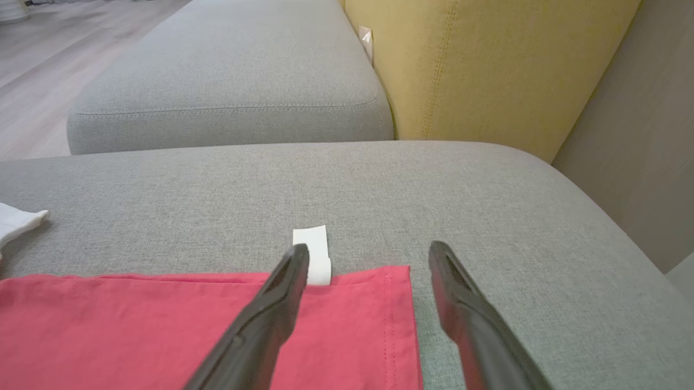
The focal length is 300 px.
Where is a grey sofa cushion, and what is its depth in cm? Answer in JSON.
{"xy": [249, 72], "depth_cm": 51.3}
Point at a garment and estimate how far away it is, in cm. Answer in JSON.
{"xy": [95, 344], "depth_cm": 15.6}
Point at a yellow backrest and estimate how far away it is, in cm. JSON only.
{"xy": [494, 53], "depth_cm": 41.3}
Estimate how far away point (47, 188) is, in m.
0.253
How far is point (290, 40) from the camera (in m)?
0.635
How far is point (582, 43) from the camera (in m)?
0.414
